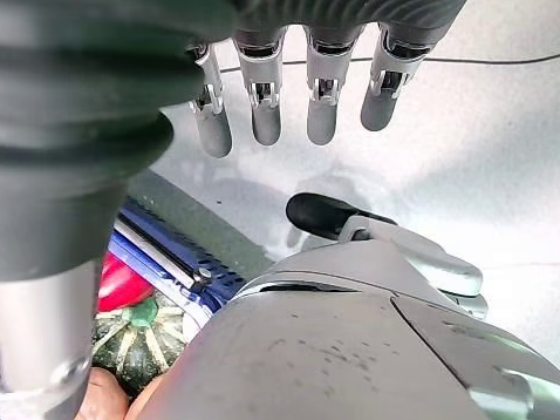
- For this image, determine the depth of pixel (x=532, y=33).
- 0.605 meters
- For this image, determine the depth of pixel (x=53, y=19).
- 0.039 meters
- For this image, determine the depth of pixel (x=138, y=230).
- 0.368 meters
